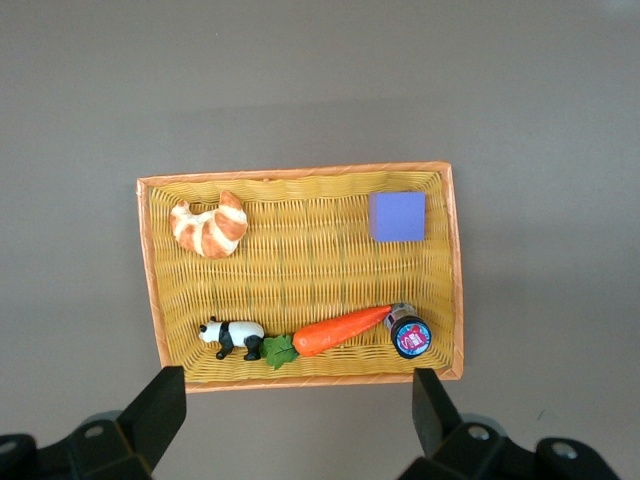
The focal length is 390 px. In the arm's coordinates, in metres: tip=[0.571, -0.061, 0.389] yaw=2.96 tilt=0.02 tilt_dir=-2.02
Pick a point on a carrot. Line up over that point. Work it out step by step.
Carrot: at (314, 339)
Where the gripper would land: (314, 269)
Error right in the image ≈ -0.001 m
Error up in the image ≈ -0.092 m
Image right, in the arm's axes = (cos(yaw), sin(yaw)) = (cos(2.96), sin(2.96)) = (-0.984, 0.181)
Image up, in the arm's axes = (-sin(yaw), cos(yaw)) = (-0.181, -0.984)
Move = error right × image right + error up × image up = -0.001 × (-0.984, 0.181) + (-0.092) × (-0.181, -0.984) = (0.018, 0.090) m
Target = tip + move = (0.571, -0.061) + (0.018, 0.090) = (0.589, 0.029) m
Distance to move = √(0.018² + 0.090²) = 0.092 m
Already lined up (within 0.02 m)? 0.092 ≥ 0.02, so no
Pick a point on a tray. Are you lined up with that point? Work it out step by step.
Tray: at (307, 264)
Where the gripper would land: (314, 269)
Error right in the image ≈ -0.010 m
Error up in the image ≈ 0.008 m
Image right, in the arm's axes = (cos(yaw), sin(yaw)) = (cos(2.96), sin(2.96)) = (-0.984, 0.181)
Image up, in the arm's axes = (-sin(yaw), cos(yaw)) = (-0.181, -0.984)
Move = error right × image right + error up × image up = -0.010 × (-0.984, 0.181) + 0.008 × (-0.181, -0.984) = (0.008, -0.010) m
Target = tip + move = (0.571, -0.061) + (0.008, -0.010) = (0.579, -0.071) m
Distance to move = √(0.008² + (-0.010)²) = 0.013 m
Lined up (within 0.02 m)? 0.013 < 0.02, so yes
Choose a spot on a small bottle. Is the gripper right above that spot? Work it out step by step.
Small bottle: at (410, 330)
Where the gripper would land: (314, 269)
Error right in the image ≈ 0.118 m
Error up in the image ≈ -0.065 m
Image right, in the arm's axes = (cos(yaw), sin(yaw)) = (cos(2.96), sin(2.96)) = (-0.984, 0.181)
Image up, in the arm's axes = (-sin(yaw), cos(yaw)) = (-0.181, -0.984)
Move = error right × image right + error up × image up = 0.118 × (-0.984, 0.181) + (-0.065) × (-0.181, -0.984) = (-0.104, 0.085) m
Target = tip + move = (0.571, -0.061) + (-0.104, 0.085) = (0.467, 0.024) m
Distance to move = √((-0.104)² + 0.085²) = 0.134 m
Lined up (within 0.02 m)? 0.134 ≥ 0.02, so no
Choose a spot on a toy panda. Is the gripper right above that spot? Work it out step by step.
Toy panda: at (232, 334)
Where the gripper would land: (314, 269)
Error right in the image ≈ -0.114 m
Error up in the image ≈ -0.084 m
Image right, in the arm's axes = (cos(yaw), sin(yaw)) = (cos(2.96), sin(2.96)) = (-0.984, 0.181)
Image up, in the arm's axes = (-sin(yaw), cos(yaw)) = (-0.181, -0.984)
Move = error right × image right + error up × image up = -0.114 × (-0.984, 0.181) + (-0.084) × (-0.181, -0.984) = (0.127, 0.062) m
Target = tip + move = (0.571, -0.061) + (0.127, 0.062) = (0.698, 0.001) m
Distance to move = √(0.127² + 0.062²) = 0.141 m
Lined up (within 0.02 m)? 0.141 ≥ 0.02, so no
